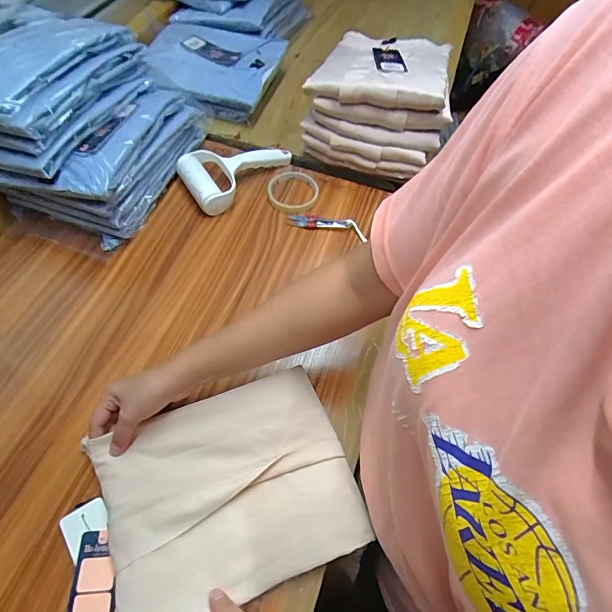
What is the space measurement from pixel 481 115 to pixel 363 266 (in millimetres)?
156

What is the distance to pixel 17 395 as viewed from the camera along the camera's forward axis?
0.488 m

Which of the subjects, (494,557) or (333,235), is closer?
(494,557)

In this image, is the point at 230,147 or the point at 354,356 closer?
the point at 354,356

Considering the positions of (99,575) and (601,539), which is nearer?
(601,539)

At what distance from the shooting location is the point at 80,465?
0.443m

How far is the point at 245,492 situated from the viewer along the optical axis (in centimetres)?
39.8

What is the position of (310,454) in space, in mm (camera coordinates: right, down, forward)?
(5, 163, 424)

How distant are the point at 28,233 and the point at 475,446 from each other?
669 mm

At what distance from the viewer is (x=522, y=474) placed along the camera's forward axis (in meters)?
0.172

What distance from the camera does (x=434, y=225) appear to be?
0.921 feet

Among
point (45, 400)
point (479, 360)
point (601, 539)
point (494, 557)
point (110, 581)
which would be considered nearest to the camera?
point (601, 539)

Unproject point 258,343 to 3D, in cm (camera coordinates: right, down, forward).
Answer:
(-4.9, 3.9, 40.8)

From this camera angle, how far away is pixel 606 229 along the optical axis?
0.536ft

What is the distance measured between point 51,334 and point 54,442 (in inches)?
6.04

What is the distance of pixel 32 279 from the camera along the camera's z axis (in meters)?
0.576

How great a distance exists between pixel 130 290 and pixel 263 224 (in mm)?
229

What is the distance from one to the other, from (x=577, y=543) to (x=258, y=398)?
338 millimetres

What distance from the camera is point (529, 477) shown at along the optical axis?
0.555ft

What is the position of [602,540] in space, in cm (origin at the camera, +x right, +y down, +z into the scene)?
(11.2, 8.9, 14.3)

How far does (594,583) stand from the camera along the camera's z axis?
140 mm

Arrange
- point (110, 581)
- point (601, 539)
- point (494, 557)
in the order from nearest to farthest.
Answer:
point (601, 539), point (494, 557), point (110, 581)

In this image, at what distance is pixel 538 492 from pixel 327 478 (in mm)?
282
